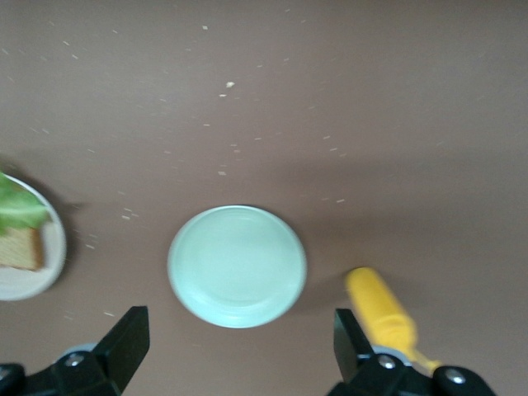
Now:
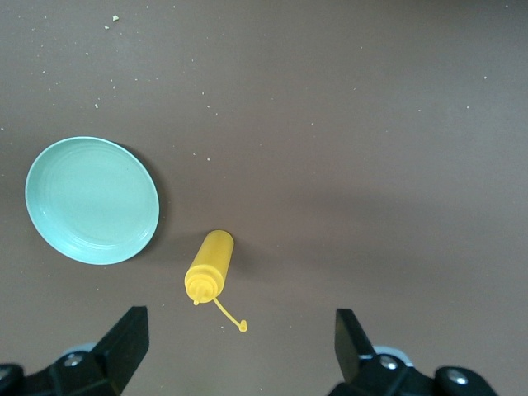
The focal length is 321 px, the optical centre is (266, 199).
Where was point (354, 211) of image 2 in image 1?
[497, 219]
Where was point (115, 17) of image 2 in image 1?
[230, 84]
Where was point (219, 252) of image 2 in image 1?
[387, 294]
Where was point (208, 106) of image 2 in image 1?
[334, 149]
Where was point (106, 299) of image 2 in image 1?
[256, 356]
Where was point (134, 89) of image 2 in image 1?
[258, 148]
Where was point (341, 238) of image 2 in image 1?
[487, 249]
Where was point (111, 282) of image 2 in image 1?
[259, 339]
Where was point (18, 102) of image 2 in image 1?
[147, 187]
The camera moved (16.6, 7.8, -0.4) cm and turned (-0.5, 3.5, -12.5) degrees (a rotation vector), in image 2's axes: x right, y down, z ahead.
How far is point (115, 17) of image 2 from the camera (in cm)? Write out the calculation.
Same point in image 1: (230, 84)
Lens distortion: small
Corrected for the turn = (230, 84) rotated by (0.5, -3.5, 12.5) degrees = (236, 73)
Parallax in x = 236 - 115 = 121 px
Pixels from centre = 236 - 266 = -30 px
Depth = (focal length * move right - pixels from centre * move ahead) / parallax = (321 * 16.6 - (-30) * (-0.4)) / 121 = (5328.6 - 12) / 121 = 5316.6 / 121 = 43.9 cm
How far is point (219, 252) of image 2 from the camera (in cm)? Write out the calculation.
Same point in image 1: (387, 294)
Lens distortion: small
Corrected for the turn = (387, 294) rotated by (0.5, -3.5, 12.5) degrees = (343, 311)
Parallax in x = 343 - 219 = 124 px
Pixels from centre = 343 - 266 = 77 px
Depth = (focal length * move right - pixels from centre * move ahead) / parallax = (321 * 16.6 - 77 * (-0.4)) / 124 = (5328.6 - (-30.8)) / 124 = 5359.4 / 124 = 43.2 cm
